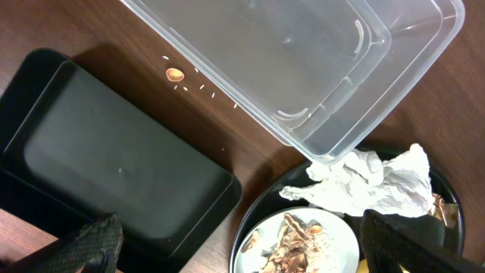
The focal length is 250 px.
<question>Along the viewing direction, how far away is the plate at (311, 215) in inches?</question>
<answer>13.8</answer>
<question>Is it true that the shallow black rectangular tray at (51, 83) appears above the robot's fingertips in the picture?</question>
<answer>yes</answer>
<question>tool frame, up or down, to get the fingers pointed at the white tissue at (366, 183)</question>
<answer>down</answer>
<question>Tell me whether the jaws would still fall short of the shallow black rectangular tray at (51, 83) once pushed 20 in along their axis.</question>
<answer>no</answer>
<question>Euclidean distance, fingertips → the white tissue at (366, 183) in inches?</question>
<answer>10.8</answer>
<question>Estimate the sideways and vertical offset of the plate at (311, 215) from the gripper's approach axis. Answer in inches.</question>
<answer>right 3.8, down 7.2</answer>
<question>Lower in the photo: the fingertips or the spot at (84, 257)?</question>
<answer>the spot at (84, 257)</answer>
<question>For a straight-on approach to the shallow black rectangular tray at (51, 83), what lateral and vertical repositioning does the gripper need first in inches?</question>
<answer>left 8.8, up 0.1</answer>
